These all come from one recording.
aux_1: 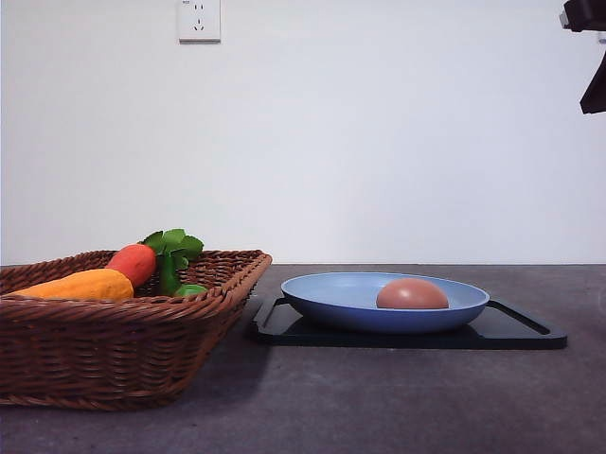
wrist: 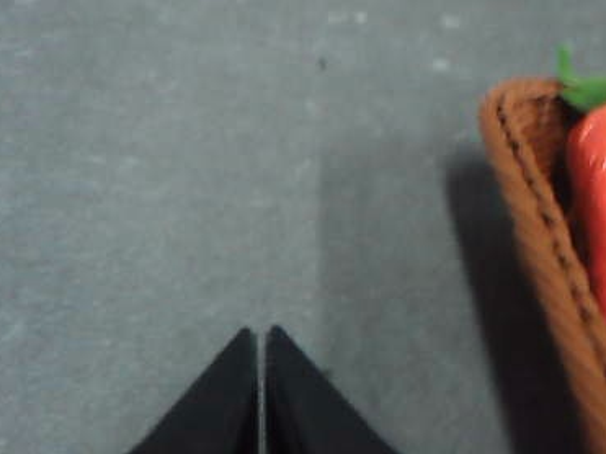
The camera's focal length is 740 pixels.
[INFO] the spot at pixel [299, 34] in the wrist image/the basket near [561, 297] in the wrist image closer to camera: The basket near [561, 297] in the wrist image
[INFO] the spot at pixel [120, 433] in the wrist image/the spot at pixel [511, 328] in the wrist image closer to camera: The spot at pixel [120, 433] in the wrist image
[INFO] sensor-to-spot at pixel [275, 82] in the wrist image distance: 17.9 inches
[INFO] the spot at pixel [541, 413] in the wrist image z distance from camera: 10.8 inches
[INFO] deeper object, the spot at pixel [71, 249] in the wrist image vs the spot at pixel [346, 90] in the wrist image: The spot at pixel [346, 90] in the wrist image
